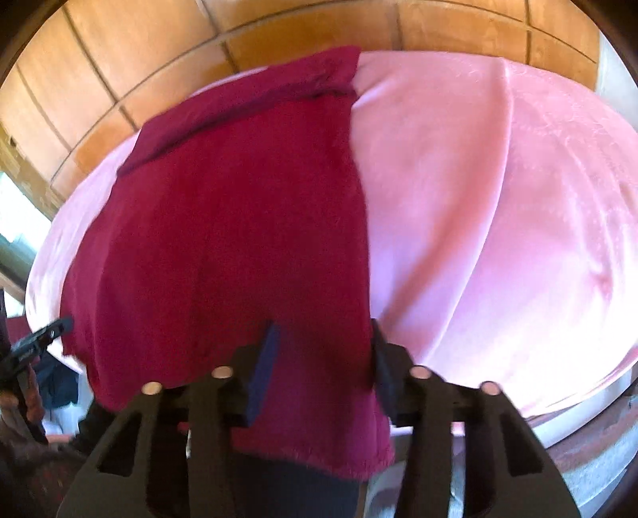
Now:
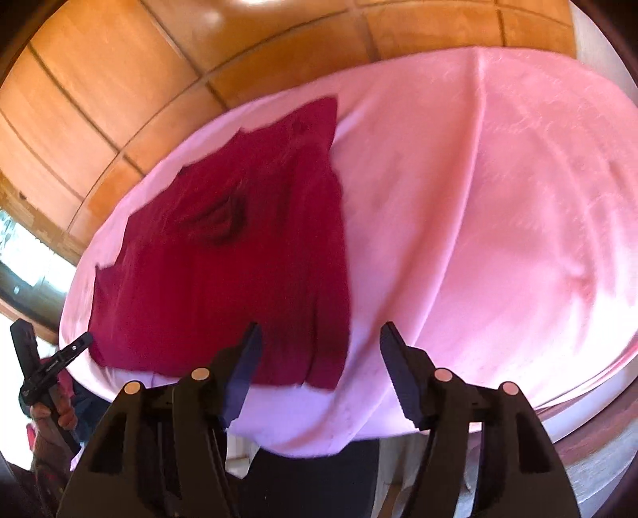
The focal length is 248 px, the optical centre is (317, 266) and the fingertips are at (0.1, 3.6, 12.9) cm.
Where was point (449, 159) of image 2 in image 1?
[482, 139]
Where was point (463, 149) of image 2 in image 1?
[494, 134]
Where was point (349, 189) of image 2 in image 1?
[374, 149]
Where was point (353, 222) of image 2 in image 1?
[380, 180]
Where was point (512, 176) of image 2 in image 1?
[540, 169]
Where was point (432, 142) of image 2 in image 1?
[461, 122]
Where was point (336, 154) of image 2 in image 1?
[359, 116]
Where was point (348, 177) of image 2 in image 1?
[374, 138]
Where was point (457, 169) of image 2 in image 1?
[489, 149]
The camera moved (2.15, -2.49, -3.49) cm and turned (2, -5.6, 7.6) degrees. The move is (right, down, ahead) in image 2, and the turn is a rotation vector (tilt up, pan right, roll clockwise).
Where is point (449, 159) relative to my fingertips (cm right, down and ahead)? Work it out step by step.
Same point in image 1: (482, 139)
Lens distortion: too large to triangulate
Depth ≈ 17.8 cm
Right of the camera ≈ 11.4 cm
Down from the camera ≈ -9.3 cm
From the fingertips = (right, down, depth) − fingertips = (11.4, -9.3, 17.8) − (0.1, 3.6, 12.9) = (11.3, -12.9, 4.9) cm
Is that point where the fingertips would close? no
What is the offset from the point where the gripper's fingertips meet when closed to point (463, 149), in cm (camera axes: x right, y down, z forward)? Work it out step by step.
Same point in image 1: (494, 134)
Lens distortion: too large to triangulate
Depth ≈ 17.8 cm
Right of the camera ≈ 13.3 cm
Down from the camera ≈ -10.7 cm
From the fingertips = (right, down, depth) − fingertips = (13.3, -10.7, 17.8) − (0.1, 3.6, 12.9) = (13.2, -14.3, 4.9) cm
Is that point where the fingertips would close? no
